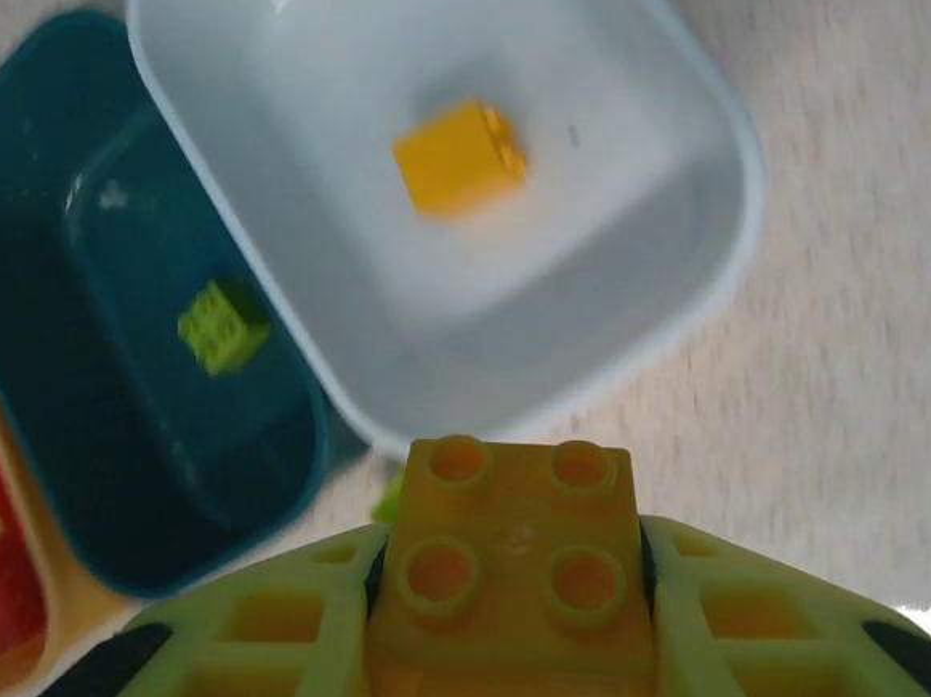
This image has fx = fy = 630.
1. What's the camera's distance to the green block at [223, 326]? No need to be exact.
30 cm
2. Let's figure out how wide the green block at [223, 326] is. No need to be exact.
4 cm
